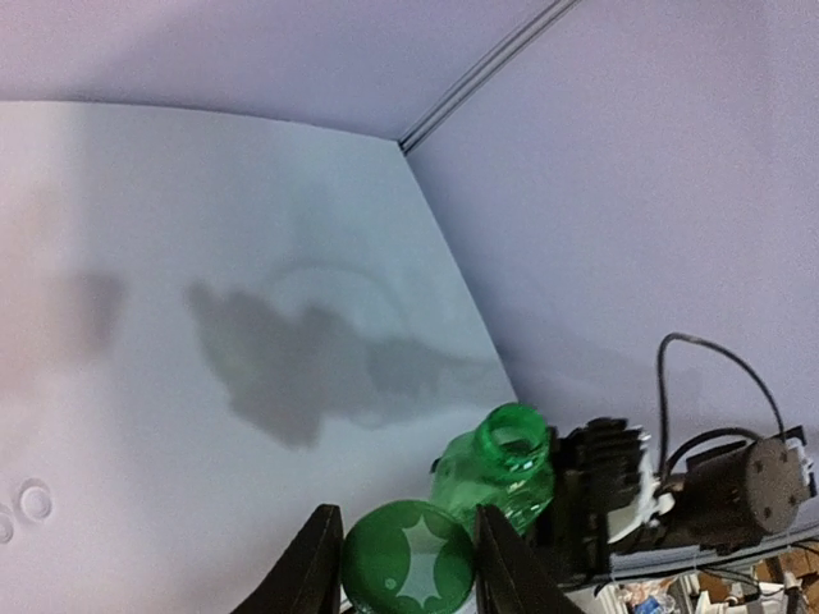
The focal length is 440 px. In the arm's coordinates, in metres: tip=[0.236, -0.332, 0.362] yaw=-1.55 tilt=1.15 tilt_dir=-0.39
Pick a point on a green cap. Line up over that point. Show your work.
Green cap: at (407, 559)
Spot straight below the gripper: (408, 525)
Offset right in the image ≈ -0.008 m
Offset up in the image ≈ -0.008 m
Image right, in the arm's axes = (cos(yaw), sin(yaw)) = (cos(-1.55), sin(-1.55)) = (0.021, -1.000)
Image up, in the arm's axes = (-sin(yaw), cos(yaw)) = (1.000, 0.021)
Move = offset right × image right + offset up × image up = -0.008 × (0.021, -1.000) + (-0.008) × (1.000, 0.021) = (-0.008, 0.008) m
Goal = tip + move = (0.236, -0.332) + (-0.008, 0.008) = (0.228, -0.324) m
Length of the move = √((-0.008)² + 0.008²) = 0.011 m
Lined up to begin with (within 0.02 m)? 0.011 < 0.02, so yes
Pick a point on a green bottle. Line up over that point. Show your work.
Green bottle: at (493, 466)
Spot straight below the gripper: (408, 525)
Offset right in the image ≈ 0.071 m
Offset up in the image ≈ 0.027 m
Image right, in the arm's axes = (cos(yaw), sin(yaw)) = (cos(-1.55), sin(-1.55)) = (0.021, -1.000)
Image up, in the arm's axes = (-sin(yaw), cos(yaw)) = (1.000, 0.021)
Move = offset right × image right + offset up × image up = 0.071 × (0.021, -1.000) + 0.027 × (1.000, 0.021) = (0.028, -0.070) m
Goal = tip + move = (0.236, -0.332) + (0.028, -0.070) = (0.264, -0.402) m
Length of the move = √(0.028² + (-0.070)²) = 0.075 m
Lined up to begin with (within 0.02 m)? 0.075 ≥ 0.02, so no
